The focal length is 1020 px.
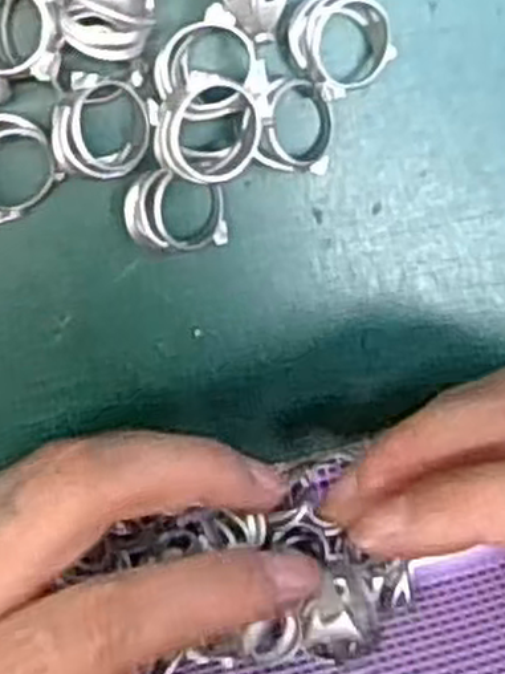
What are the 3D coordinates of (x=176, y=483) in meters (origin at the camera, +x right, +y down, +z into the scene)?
(-0.014, 0.027, 0.193)

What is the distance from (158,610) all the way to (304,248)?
4.14 inches

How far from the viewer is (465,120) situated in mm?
249

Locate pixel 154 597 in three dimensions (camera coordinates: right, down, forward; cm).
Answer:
(-1.7, 4.3, 17.7)

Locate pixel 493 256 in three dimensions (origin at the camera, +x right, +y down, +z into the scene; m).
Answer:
(0.060, -0.020, 0.257)

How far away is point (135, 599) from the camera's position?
176mm

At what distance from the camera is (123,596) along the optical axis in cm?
17.5

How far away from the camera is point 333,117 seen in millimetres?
243

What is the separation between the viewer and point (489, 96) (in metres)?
0.248

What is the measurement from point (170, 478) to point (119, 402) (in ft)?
0.212

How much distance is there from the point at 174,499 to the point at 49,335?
0.072 meters

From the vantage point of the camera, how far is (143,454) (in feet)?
0.634

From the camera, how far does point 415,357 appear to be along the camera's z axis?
261mm

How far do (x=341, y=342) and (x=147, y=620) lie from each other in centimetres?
10.2

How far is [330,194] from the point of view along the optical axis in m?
0.249

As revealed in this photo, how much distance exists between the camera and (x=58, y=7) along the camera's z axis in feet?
0.700

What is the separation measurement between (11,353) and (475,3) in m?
0.142

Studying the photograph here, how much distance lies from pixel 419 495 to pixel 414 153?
97 millimetres
